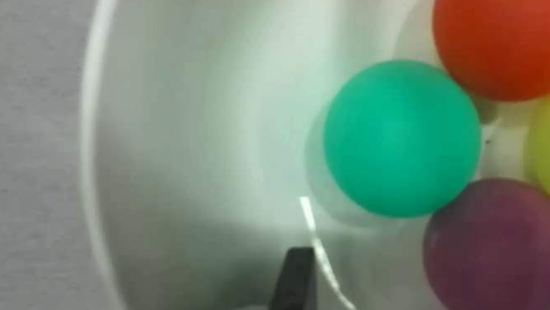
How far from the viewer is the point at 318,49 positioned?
16.3 cm

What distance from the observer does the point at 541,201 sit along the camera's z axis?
0.493 ft

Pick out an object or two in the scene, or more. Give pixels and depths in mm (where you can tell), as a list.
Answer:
- green ball (401,138): 139 mm
- red ball (518,14): 130 mm
- white bowl (182,138)
- purple ball (499,255): 146 mm

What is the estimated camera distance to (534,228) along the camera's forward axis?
14.6 centimetres

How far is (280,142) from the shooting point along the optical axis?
16.8cm

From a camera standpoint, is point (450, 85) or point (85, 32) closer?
point (450, 85)

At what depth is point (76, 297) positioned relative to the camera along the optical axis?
20.9cm

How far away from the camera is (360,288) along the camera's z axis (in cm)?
17.4

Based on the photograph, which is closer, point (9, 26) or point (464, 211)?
point (464, 211)

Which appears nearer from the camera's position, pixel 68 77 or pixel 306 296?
pixel 306 296

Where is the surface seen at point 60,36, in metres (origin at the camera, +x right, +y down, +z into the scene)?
(-0.062, -0.034, 0.191)

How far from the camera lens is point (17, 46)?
7.62 inches

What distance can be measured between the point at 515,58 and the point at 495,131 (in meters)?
0.031

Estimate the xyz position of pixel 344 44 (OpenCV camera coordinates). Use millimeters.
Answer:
(19, -30, 164)

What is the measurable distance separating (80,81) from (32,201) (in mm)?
42

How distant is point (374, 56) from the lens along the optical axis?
16.6 centimetres

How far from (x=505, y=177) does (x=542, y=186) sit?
0.010 m

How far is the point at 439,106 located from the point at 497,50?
0.018 metres
